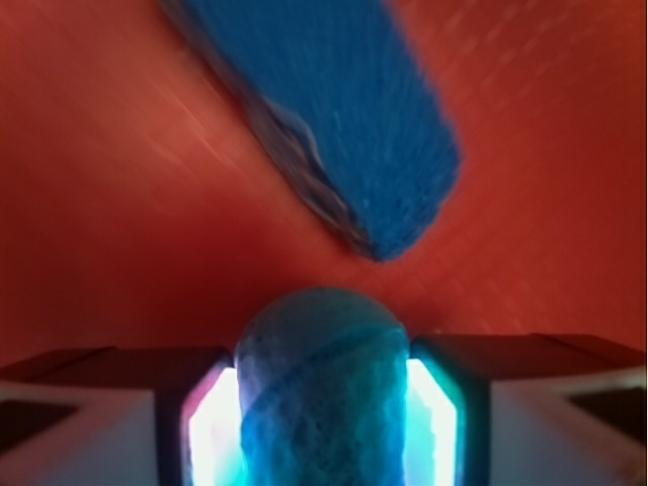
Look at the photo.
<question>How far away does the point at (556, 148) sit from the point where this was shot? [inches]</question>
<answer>It's about 3.6 in away.</answer>
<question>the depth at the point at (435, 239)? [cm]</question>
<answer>It's 8.9 cm away.</answer>
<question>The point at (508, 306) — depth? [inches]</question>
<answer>I'd say 3.8 in.</answer>
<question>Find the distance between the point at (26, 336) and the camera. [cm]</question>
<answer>Approximately 7.3 cm.</answer>
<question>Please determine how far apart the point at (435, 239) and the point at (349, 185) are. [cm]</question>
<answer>roughly 4.0 cm</answer>
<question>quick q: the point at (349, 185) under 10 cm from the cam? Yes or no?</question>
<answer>yes</answer>
